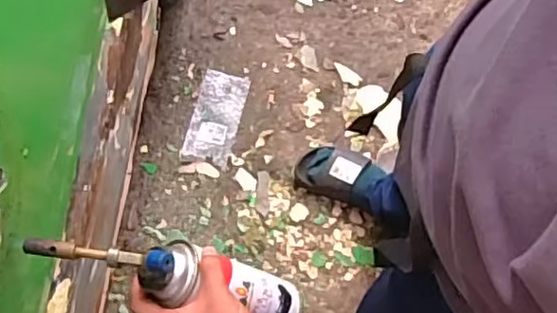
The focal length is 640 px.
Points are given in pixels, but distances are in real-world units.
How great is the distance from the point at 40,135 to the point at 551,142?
3.749 feet

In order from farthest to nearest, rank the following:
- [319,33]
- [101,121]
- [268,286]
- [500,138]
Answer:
[319,33], [101,121], [268,286], [500,138]

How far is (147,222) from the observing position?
1310 millimetres

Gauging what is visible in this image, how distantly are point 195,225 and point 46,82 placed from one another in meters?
0.45

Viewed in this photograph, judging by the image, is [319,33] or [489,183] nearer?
[489,183]

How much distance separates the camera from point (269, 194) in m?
1.35

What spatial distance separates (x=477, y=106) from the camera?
0.35 metres

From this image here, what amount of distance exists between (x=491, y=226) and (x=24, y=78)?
3.865ft

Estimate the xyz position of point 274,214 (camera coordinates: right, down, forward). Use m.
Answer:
(-0.009, 0.123, 1.340)

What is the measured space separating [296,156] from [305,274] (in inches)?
9.74

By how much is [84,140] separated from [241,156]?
0.57 metres

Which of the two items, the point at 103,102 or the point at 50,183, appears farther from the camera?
the point at 50,183

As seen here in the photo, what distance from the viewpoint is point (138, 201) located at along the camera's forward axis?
1323 mm

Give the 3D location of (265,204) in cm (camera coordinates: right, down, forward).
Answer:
(-2.9, 10.1, 134.2)

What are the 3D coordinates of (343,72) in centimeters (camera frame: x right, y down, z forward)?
(14.2, -18.4, 141.5)

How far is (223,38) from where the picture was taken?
1408 millimetres

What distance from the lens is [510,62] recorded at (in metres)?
0.34

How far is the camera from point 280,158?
1.36 m

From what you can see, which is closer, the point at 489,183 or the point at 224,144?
the point at 489,183

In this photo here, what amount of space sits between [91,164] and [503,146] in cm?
58.8

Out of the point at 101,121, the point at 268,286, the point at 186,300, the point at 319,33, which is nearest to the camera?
the point at 186,300

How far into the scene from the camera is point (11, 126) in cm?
124.4

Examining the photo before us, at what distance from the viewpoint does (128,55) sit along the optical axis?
93.7 centimetres
